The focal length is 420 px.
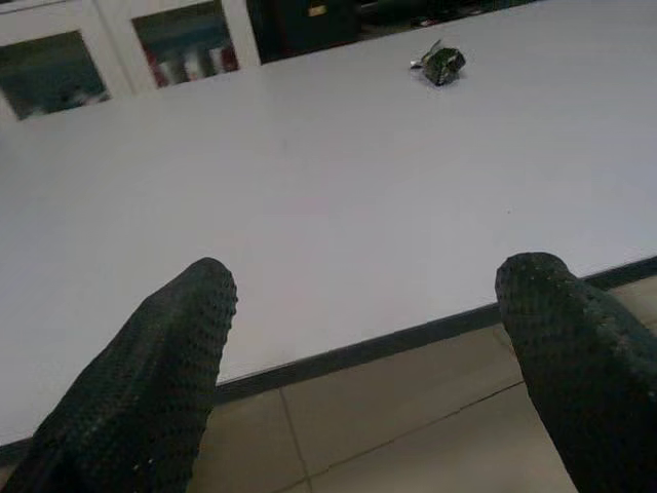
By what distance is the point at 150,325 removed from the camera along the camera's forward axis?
6.9 cm

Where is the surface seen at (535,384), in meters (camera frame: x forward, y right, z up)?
(0.084, 0.042, -0.028)

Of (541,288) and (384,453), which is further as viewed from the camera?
(384,453)

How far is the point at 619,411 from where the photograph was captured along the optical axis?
61mm

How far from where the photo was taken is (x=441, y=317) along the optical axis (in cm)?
19.3

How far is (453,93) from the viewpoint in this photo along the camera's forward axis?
1.401ft

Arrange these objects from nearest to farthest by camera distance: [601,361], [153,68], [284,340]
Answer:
[601,361] < [284,340] < [153,68]

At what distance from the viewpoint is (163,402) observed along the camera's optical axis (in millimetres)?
63

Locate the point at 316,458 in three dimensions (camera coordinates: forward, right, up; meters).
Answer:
(0.836, -0.029, -0.425)

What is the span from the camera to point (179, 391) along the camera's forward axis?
0.068 metres

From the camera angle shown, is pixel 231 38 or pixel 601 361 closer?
pixel 601 361

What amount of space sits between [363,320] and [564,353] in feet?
0.422

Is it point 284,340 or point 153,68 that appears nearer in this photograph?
point 284,340

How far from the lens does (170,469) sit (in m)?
0.065

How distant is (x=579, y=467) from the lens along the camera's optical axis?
6.9cm

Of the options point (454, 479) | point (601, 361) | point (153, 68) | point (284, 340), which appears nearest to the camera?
point (601, 361)

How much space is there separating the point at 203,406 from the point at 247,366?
4.53 inches

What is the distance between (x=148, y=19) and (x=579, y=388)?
1.211 m

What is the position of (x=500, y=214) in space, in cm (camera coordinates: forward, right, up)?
(24.6, 10.1, 2.0)

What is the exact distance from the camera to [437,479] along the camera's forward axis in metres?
0.768

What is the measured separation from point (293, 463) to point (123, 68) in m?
0.996

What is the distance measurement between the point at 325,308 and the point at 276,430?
0.793m

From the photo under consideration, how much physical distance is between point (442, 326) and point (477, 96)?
11.87 inches
